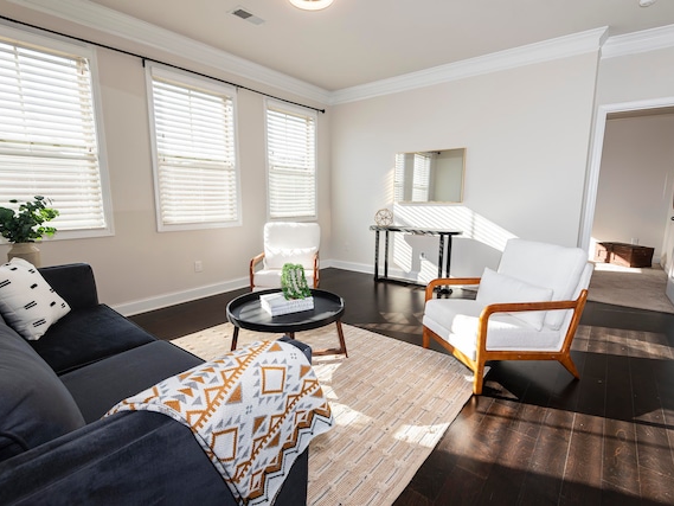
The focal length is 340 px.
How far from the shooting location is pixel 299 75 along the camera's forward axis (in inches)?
182

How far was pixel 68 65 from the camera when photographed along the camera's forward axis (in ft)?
9.65

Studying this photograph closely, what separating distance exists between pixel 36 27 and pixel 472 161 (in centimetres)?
444

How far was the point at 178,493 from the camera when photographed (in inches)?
27.0

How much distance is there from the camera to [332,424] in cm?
97

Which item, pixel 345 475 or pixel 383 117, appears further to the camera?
pixel 383 117

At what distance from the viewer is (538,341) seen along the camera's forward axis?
219cm

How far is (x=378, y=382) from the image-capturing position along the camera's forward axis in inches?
89.2

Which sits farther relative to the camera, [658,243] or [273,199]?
[658,243]

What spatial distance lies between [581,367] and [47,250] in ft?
14.4

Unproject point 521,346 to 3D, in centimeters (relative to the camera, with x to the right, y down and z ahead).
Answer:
(118, 60, 218)

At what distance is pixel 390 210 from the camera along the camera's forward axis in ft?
16.7

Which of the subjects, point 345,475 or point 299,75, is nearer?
point 345,475

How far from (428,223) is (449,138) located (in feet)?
3.75

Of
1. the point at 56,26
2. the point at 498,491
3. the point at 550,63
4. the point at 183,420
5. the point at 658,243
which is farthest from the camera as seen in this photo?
the point at 658,243

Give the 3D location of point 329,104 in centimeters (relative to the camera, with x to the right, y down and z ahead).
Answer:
(-12, -238, 549)

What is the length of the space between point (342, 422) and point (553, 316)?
150cm

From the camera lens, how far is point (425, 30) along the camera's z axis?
334 centimetres

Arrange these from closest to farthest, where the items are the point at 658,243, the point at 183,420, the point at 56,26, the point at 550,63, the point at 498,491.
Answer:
the point at 183,420 < the point at 498,491 < the point at 56,26 < the point at 550,63 < the point at 658,243

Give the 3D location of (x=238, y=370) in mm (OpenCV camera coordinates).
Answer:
(-236, 281, 818)

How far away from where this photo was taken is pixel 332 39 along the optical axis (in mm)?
3549

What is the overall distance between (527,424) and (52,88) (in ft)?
14.0

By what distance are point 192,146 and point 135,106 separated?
2.13ft
